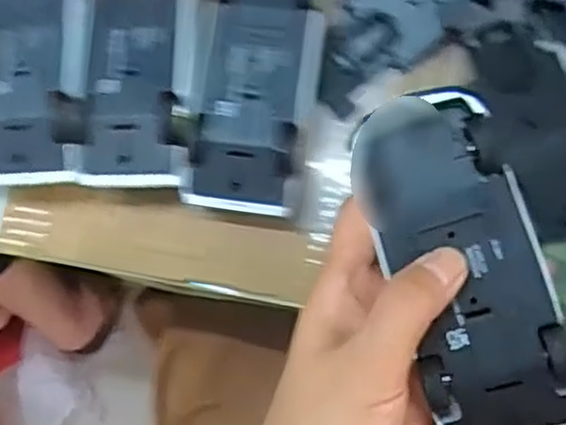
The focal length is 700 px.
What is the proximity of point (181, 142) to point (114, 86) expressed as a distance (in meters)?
0.044

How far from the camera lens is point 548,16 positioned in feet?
1.097

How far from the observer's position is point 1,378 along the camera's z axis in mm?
1064

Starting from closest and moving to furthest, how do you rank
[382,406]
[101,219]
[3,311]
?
[382,406] → [101,219] → [3,311]

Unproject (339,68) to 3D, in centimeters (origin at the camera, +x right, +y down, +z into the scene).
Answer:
(2.8, -7.1, 35.0)

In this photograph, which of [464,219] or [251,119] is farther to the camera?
[251,119]

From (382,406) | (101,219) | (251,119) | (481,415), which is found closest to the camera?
(382,406)

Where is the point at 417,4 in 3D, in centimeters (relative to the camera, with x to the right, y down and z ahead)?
(6.4, -9.9, 34.1)

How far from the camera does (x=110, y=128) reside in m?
0.321

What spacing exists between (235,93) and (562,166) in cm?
15.6

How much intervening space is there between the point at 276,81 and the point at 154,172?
0.071m

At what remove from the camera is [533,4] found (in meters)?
0.333

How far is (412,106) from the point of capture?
254mm

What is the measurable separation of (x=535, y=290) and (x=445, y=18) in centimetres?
15.1

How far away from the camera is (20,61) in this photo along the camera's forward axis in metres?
0.333

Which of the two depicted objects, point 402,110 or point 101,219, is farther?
point 101,219

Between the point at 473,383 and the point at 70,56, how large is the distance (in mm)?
232

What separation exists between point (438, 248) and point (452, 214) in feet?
0.043

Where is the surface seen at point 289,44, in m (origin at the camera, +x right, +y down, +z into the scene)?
(0.003, -0.076, 0.321)

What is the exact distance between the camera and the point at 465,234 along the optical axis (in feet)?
0.823

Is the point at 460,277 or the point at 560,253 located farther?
the point at 560,253

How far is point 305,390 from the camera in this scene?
237 millimetres

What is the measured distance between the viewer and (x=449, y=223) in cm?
25.2
